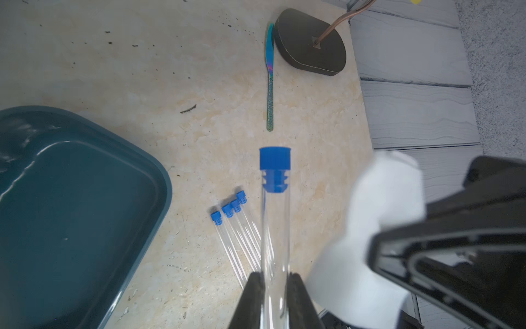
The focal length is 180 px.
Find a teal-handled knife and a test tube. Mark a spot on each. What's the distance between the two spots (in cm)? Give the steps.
Teal-handled knife: pixel (269, 48), depth ≈ 39.2 cm
Test tube: pixel (274, 156), depth ≈ 7.6 cm
Gap across the image ≈ 24.4 cm
Depth gap = 39.2 - 7.6 = 31.6 cm
Distance = √(gap across the image² + depth gap²) = √(24.4² + 31.6²) = 39.9 cm
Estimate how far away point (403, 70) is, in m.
0.524
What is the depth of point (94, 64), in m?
0.246
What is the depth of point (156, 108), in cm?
28.0
